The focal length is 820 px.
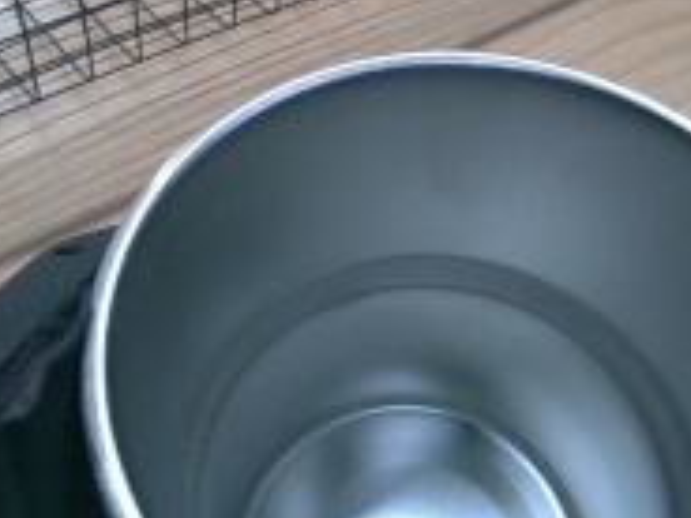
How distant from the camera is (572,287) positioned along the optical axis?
101 millimetres

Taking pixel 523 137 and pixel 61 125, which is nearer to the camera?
pixel 523 137

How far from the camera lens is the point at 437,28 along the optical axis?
0.780 feet

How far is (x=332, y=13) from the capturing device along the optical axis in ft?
0.780

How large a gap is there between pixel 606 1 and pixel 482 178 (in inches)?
7.14

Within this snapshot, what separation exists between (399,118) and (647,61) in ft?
0.562

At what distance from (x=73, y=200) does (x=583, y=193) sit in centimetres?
13.2

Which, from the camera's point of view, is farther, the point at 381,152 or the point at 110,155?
the point at 110,155

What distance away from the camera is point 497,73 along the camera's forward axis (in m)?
0.091

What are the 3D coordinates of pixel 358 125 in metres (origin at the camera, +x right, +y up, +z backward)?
(0.002, 0.015, -0.093)

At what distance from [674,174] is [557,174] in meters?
0.014

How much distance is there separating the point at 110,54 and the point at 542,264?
0.156m

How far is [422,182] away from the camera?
0.324 feet

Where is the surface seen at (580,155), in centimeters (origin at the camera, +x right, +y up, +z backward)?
(2.8, 1.2, -9.4)

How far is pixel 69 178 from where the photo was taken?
0.644 feet

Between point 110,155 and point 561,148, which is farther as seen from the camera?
point 110,155

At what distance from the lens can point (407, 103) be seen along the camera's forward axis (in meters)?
0.093

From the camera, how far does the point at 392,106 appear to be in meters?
0.093

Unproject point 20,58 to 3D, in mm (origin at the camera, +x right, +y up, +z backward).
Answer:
(-81, 51, -218)

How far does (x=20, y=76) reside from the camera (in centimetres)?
21.1

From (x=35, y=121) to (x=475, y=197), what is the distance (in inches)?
5.55
